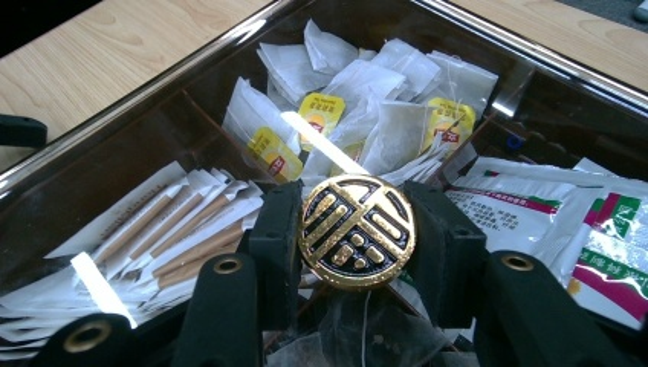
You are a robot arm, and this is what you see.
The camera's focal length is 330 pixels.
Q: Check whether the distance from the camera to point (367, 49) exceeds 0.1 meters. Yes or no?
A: Yes.
